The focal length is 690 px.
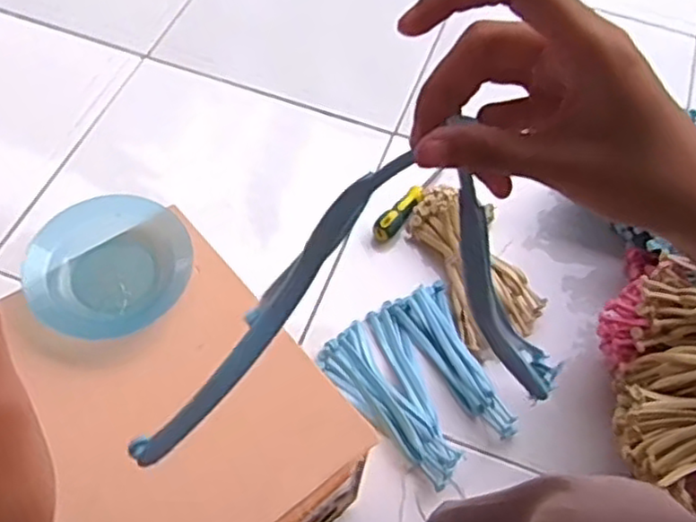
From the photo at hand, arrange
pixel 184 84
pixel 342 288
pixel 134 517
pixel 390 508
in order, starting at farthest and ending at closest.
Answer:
pixel 184 84, pixel 342 288, pixel 390 508, pixel 134 517

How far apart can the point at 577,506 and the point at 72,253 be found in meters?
0.414

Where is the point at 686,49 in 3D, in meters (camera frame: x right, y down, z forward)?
(0.531, -0.331, 1.082)

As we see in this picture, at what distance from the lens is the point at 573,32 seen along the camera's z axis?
0.229 m

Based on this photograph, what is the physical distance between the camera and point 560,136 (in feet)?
0.783

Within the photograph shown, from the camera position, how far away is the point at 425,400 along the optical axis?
76.0 cm

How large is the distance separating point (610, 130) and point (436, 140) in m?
0.059

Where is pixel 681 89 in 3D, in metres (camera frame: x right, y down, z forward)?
(0.530, -0.273, 1.096)

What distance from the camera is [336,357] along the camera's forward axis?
2.575 feet

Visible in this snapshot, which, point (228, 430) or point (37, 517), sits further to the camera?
point (228, 430)

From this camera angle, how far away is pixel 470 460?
753mm

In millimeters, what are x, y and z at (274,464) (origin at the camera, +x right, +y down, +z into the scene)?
(-56, 155, 525)

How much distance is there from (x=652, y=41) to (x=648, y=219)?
3.296 ft

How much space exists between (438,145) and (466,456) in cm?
57.3

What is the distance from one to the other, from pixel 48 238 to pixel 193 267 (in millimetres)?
116

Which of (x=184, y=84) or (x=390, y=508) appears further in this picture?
(x=184, y=84)

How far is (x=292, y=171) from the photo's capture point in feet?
3.553

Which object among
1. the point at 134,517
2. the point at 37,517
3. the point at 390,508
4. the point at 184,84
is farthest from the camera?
the point at 184,84

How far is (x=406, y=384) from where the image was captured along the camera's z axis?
0.772m

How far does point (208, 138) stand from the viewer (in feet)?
3.473

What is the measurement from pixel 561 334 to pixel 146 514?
671 mm

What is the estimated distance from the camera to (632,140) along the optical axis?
23.4cm
